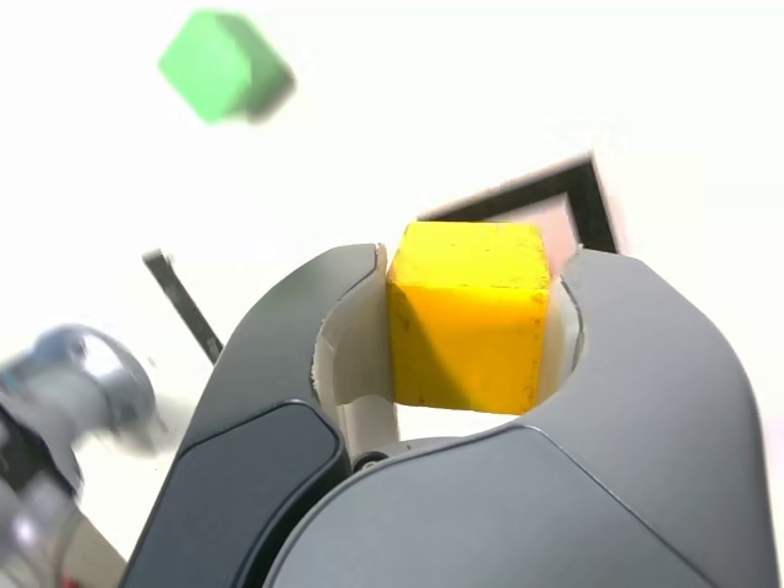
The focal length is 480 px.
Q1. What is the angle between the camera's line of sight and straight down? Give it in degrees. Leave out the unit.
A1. 31

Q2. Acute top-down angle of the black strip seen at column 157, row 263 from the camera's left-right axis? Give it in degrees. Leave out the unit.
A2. 64

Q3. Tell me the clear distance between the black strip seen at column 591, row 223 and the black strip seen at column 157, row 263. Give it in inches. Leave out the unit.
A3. 7

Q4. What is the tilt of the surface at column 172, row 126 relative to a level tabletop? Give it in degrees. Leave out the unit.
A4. 0

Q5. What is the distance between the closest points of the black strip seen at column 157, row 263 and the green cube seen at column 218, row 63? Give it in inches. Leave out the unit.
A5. 5

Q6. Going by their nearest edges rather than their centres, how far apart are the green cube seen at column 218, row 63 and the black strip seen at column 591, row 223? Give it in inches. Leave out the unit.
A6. 4

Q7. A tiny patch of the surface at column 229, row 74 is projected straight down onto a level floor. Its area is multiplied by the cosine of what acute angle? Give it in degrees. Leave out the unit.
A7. 2

